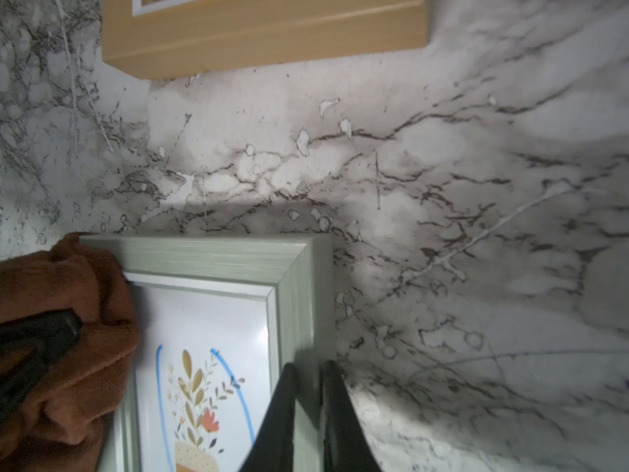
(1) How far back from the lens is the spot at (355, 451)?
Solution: 58 millimeters
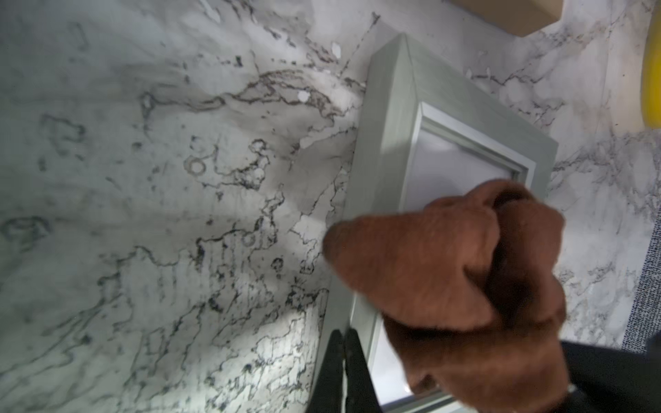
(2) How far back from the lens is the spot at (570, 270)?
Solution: 229 millimeters
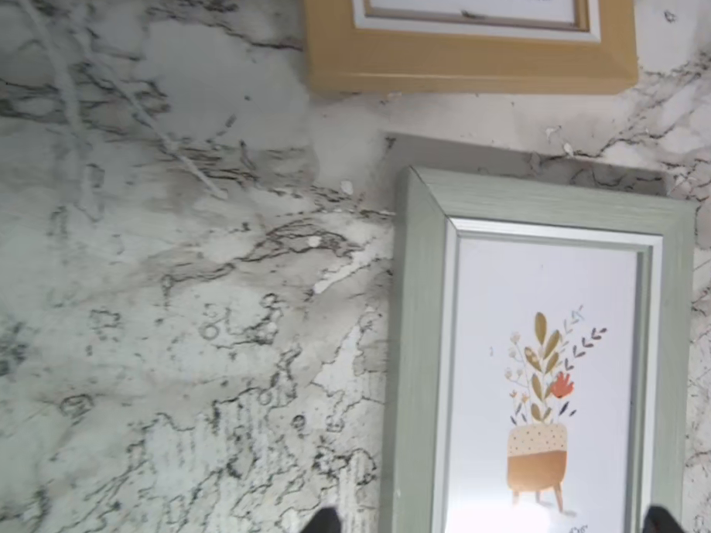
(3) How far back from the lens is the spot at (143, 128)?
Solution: 198 millimeters
